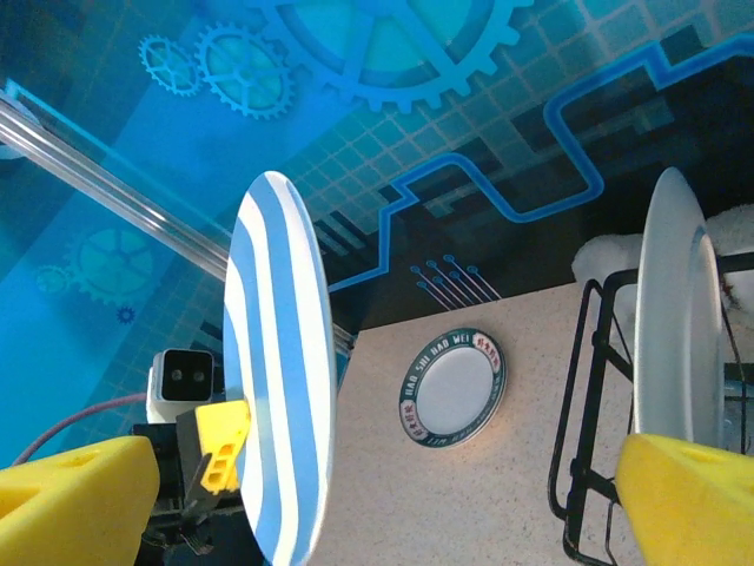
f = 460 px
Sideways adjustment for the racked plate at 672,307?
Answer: Right: 114 mm
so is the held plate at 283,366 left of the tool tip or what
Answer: Yes
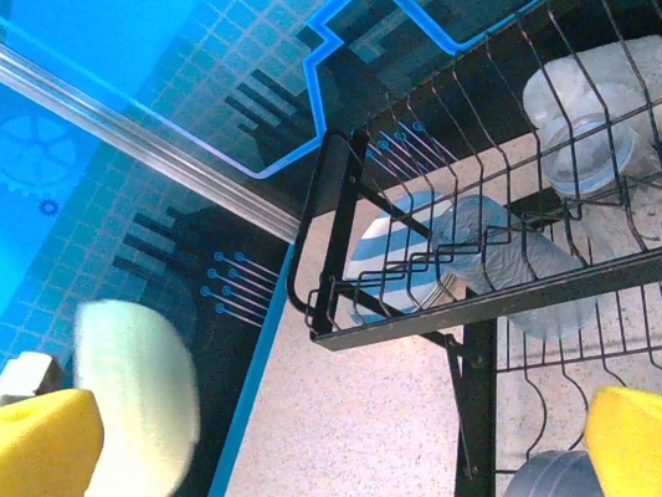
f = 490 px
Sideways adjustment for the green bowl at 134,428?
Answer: Left: 126 mm
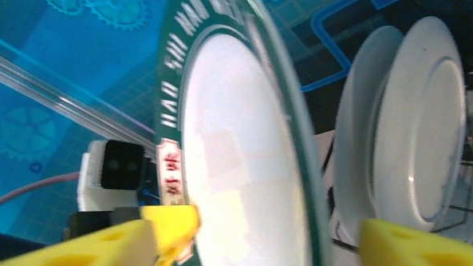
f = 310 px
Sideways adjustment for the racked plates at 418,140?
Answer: Right: 115 mm
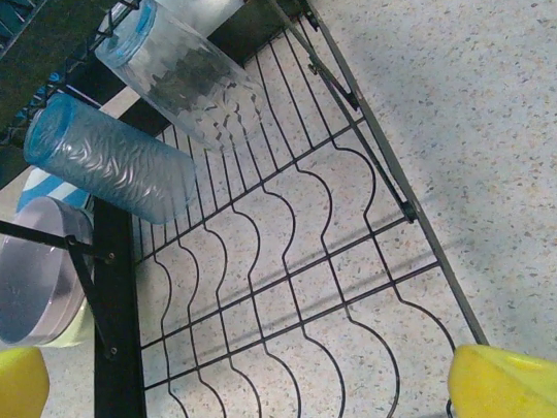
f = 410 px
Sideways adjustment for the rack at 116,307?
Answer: Left: 121 mm
